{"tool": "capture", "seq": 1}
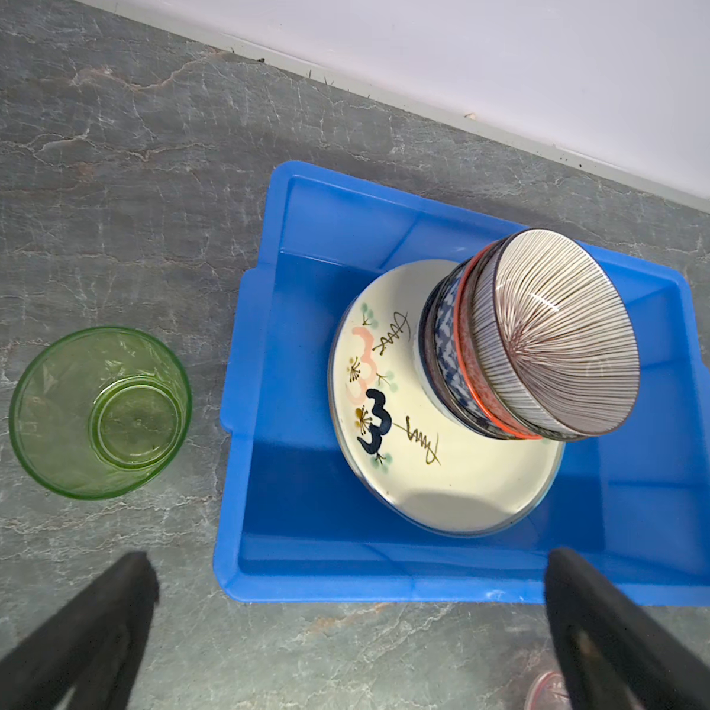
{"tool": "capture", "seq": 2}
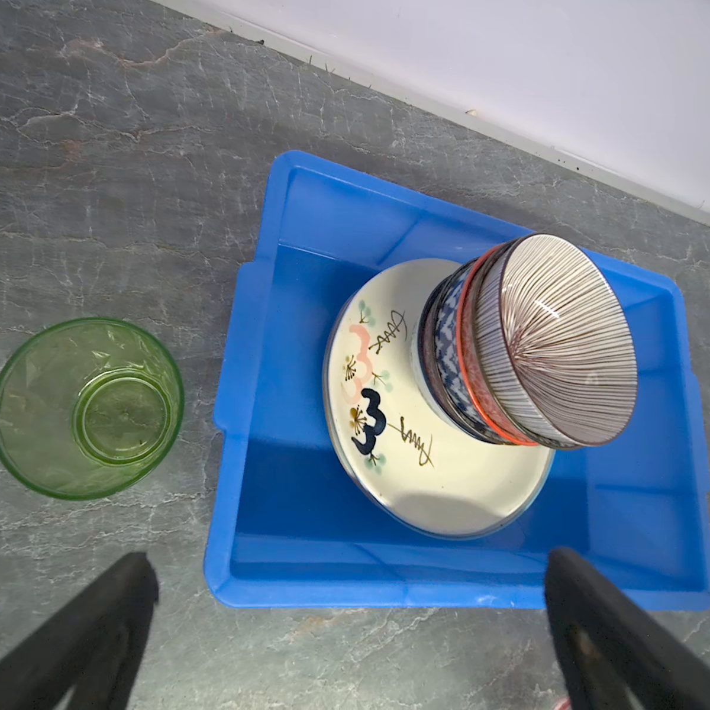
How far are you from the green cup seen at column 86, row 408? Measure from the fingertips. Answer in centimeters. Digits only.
24.8

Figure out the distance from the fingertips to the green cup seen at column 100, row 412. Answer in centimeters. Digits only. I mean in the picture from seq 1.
25.5

